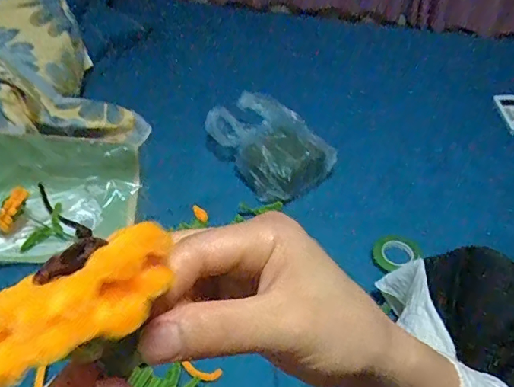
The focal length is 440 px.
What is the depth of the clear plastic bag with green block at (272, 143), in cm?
84.2
